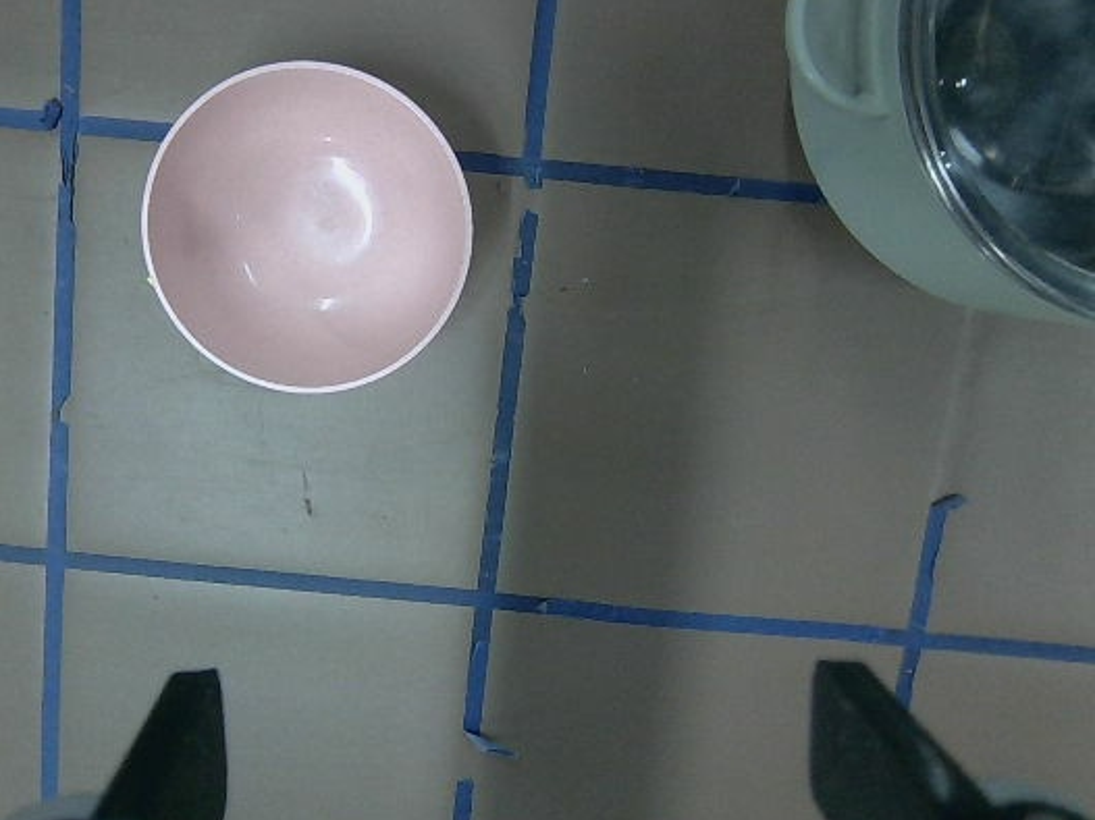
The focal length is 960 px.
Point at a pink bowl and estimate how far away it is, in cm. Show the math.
Pixel: (308, 210)
Edge pixels: (306, 63), (306, 391)
Apparent span = 391 − 63 = 328 px
True span ≈ 15.2 cm
Distance from the camera = focal length × true span / apparent span = 960 × 15.2 / 328 = 44.5 cm
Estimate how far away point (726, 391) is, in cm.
51.2
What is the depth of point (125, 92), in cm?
49.0
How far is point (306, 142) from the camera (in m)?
0.480
